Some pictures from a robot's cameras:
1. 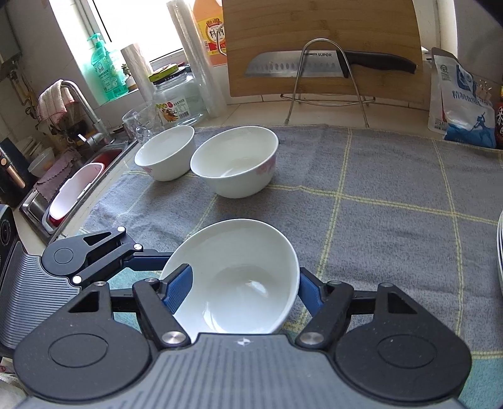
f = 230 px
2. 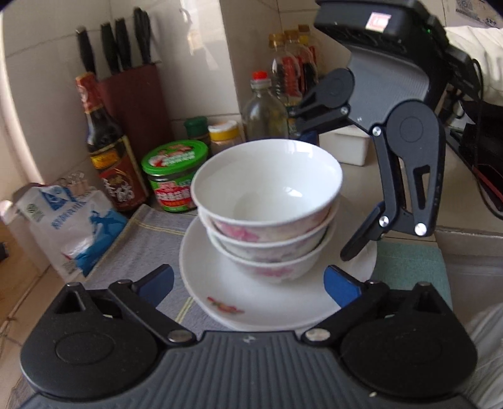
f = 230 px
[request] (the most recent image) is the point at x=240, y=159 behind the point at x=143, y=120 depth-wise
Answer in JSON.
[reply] {"estimate": false}
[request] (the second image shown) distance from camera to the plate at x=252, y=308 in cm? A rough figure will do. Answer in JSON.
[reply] {"estimate_cm": 18}
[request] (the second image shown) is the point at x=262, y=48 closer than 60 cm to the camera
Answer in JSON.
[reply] {"estimate": true}
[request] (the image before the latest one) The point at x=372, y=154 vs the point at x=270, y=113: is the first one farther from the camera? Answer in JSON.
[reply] {"estimate": false}
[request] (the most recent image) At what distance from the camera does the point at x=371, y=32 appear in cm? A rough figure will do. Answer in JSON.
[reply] {"estimate_cm": 9}
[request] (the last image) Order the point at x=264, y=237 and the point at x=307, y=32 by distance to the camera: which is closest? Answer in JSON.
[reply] {"estimate": "point at x=264, y=237"}
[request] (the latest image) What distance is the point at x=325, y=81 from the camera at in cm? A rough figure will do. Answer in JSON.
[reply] {"estimate_cm": 18}
